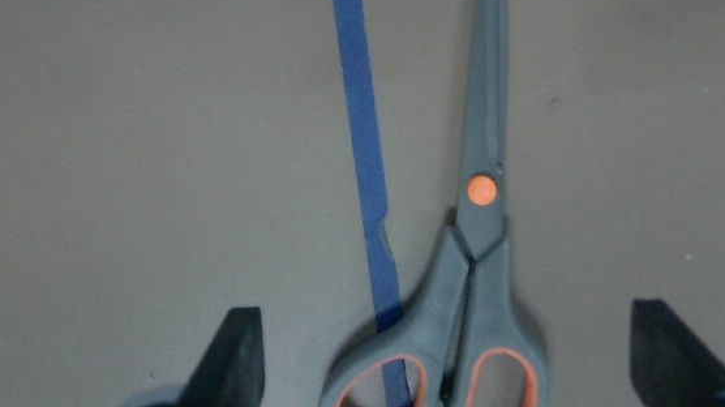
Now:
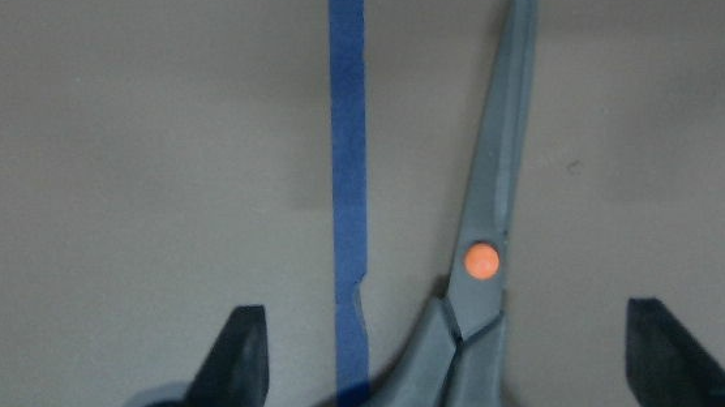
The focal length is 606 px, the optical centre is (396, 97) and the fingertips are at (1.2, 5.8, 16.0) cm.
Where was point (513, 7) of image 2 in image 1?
out of view
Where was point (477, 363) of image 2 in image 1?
[488, 277]
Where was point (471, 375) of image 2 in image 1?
[484, 288]
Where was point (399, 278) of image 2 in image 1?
[416, 211]
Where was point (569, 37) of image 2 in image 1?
out of view
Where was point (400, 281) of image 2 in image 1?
[418, 213]
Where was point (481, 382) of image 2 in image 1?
[493, 293]
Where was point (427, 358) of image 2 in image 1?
[444, 276]
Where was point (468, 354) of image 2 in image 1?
[479, 271]
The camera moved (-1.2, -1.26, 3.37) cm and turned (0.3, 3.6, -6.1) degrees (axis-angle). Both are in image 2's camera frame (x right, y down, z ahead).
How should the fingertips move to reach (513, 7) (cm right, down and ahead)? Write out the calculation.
Same point in image 1: out of view, so can't triangulate
Depth ≈ 17.0 cm
Right of the camera = (x - centre x) * depth / focal length = (513 - 396) * 17.0 / 606 = 3.3 cm
Down from the camera = (y - centre y) * depth / focal length = (7 - 97) * 17.0 / 606 = -2.5 cm
Offset = (right, down, depth) - fingertips = (3.3, -2.5, 17.0) - (1.2, 5.8, 16.0) = (2.1, -8.3, 1.0) cm
Would closing now pinch that exact spot? no
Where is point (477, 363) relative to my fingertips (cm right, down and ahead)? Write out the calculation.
Same point in image 1: (488, 277)
Lens distortion: small
Without the rotation = (488, 277) rotated by (-0.3, -3.6, 6.1) degrees = (430, 286)
Shift in y = 286 - 363 = -77 px
Pixels from centre = 286 - 97 = 189 px
Depth = (focal length * move down - pixels from centre * move ahead) / shift = (606 * (-1.26) - 189 * 3.37) / (-77) = (-763.56 - 636.93) / (-77) = -1400.49 / (-77) = 18.2 cm
Right of the camera = (x - centre x) * depth / focal length = (477 - 396) * 18.2 / 606 = 2.4 cm
Down from the camera = (y - centre y) * depth / focal length = (363 - 97) * 18.2 / 606 = 8.0 cm
Offset = (right, down, depth) - fingertips = (2.4, 8.0, 18.2) - (1.2, 5.8, 16.0) = (1.2, 2.2, 2.2) cm
Would closing now pinch that exact spot? no
